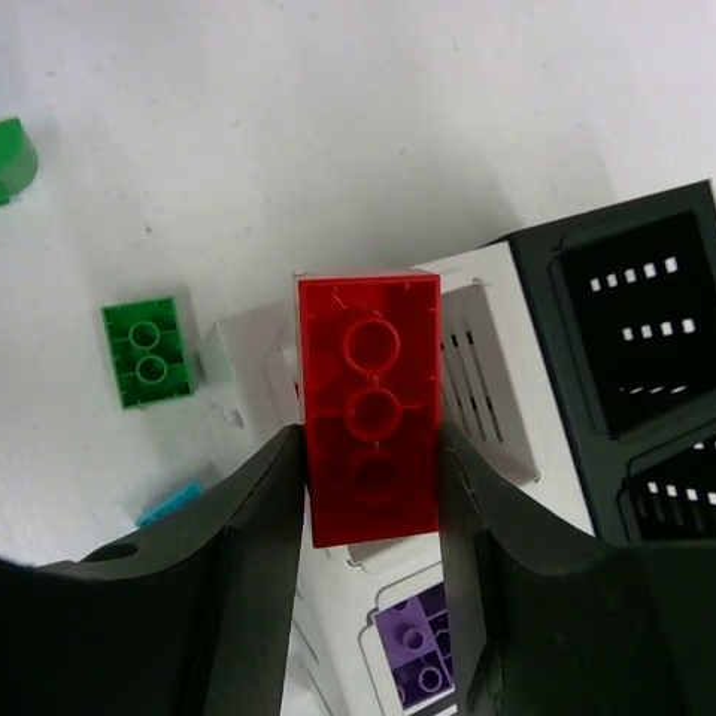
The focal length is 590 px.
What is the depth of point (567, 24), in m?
0.391
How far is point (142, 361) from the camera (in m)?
0.268
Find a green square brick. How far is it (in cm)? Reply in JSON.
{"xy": [143, 334], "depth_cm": 27.3}
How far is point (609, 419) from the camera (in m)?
0.244
